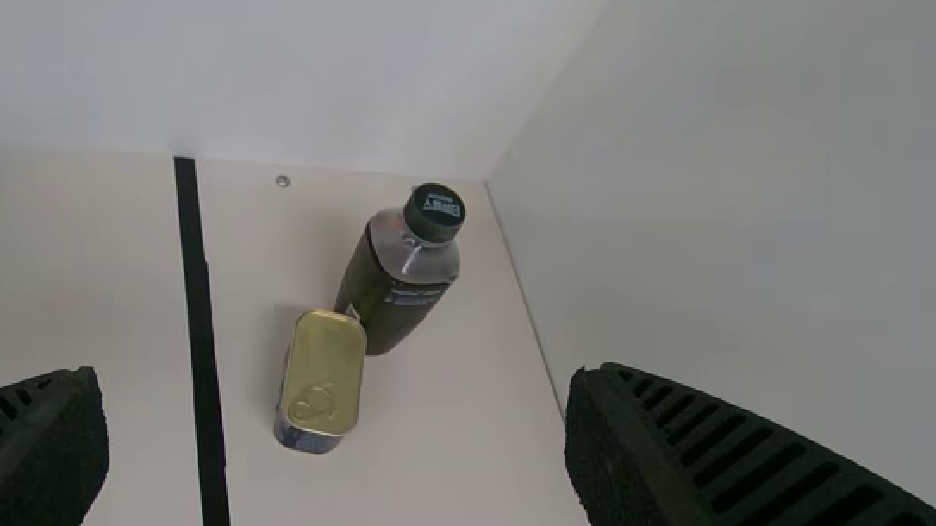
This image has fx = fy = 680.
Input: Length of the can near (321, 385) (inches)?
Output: 4.2
